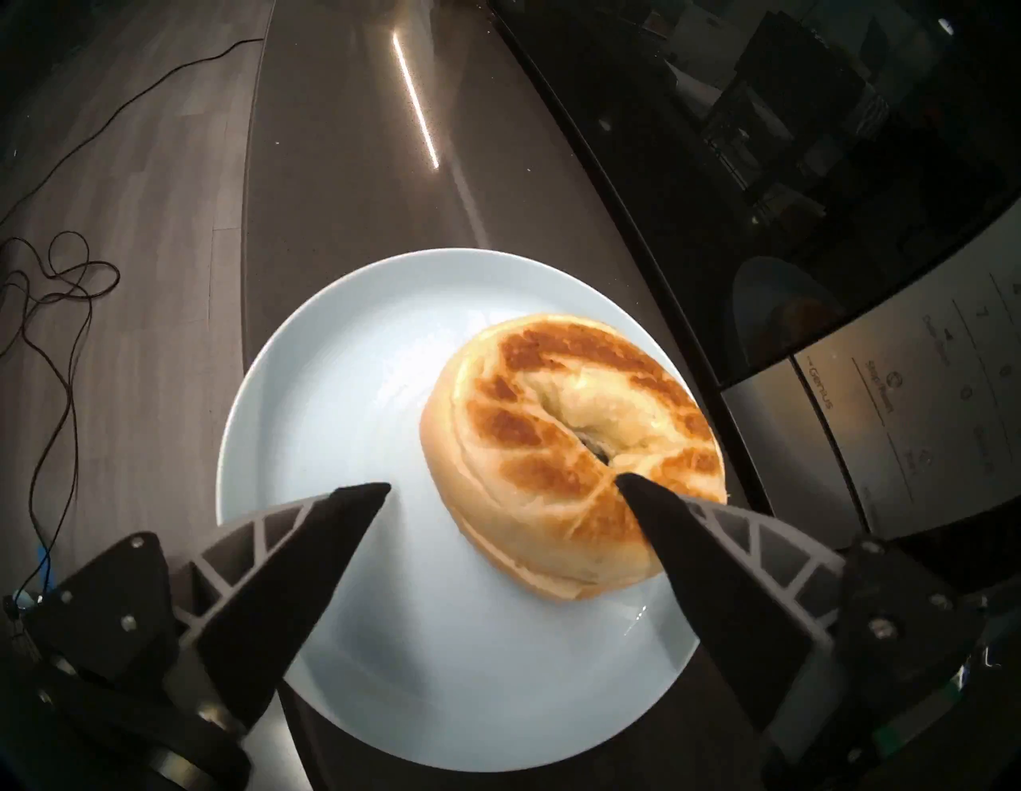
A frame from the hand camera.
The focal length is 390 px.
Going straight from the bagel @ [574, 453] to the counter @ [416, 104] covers 0.244 meters.
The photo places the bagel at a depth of 0.116 meters.
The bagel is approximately 0.074 meters in width.
